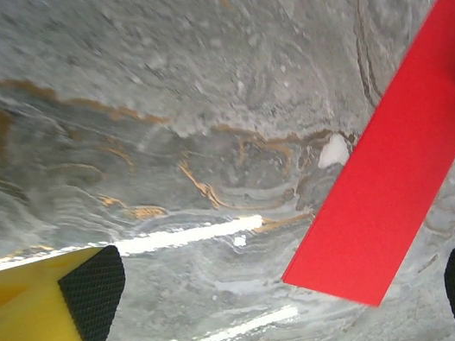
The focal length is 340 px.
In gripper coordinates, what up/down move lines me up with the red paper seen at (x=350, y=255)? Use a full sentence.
In the gripper's frame, the vertical correction needed to align with the red paper seen at (x=350, y=255) is 7.8 cm down.

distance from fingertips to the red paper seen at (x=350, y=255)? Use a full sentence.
Measured from the fingertips, the red paper is 12.1 cm away.

